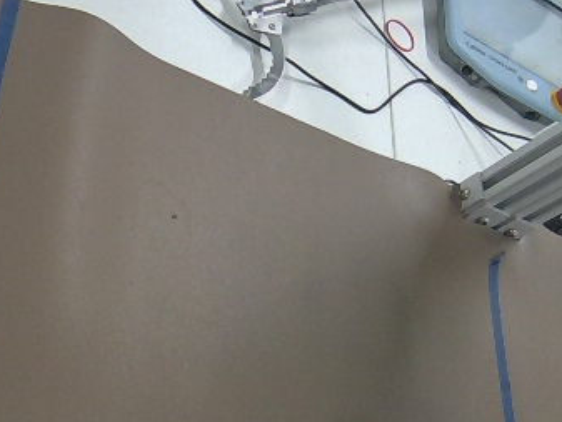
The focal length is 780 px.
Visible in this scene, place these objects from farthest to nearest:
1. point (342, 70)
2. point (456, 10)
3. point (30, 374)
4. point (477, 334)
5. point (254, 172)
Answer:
point (456, 10) → point (342, 70) → point (477, 334) → point (254, 172) → point (30, 374)

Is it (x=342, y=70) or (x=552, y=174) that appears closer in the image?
(x=552, y=174)

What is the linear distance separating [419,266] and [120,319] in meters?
0.249

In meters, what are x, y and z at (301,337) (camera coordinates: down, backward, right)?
(0.079, -0.481, 0.013)

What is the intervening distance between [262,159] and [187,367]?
0.553 ft

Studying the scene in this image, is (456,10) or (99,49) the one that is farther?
(456,10)

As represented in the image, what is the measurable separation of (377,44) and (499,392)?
0.440 m

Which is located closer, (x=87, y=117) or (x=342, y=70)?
(x=87, y=117)

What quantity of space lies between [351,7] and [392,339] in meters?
0.464

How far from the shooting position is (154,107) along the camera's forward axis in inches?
19.63

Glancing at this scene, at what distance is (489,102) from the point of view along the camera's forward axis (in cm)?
94.9

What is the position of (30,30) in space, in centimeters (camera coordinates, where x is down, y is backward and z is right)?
(-10.8, -46.8, -15.1)

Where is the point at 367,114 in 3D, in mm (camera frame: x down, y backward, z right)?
(-97, -808, 87)

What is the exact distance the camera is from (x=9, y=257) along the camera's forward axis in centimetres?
39.3

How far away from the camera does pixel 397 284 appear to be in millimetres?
555

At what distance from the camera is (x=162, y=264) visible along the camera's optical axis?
44.7cm

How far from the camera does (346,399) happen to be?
0.480 m

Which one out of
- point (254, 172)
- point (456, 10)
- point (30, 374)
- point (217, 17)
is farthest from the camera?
point (456, 10)

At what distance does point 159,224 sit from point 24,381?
0.130 metres

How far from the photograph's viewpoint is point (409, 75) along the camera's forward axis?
2.892 feet

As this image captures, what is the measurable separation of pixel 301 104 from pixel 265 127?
0.211m

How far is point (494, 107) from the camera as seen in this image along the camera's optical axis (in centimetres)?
94.8

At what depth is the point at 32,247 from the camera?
1.322 feet
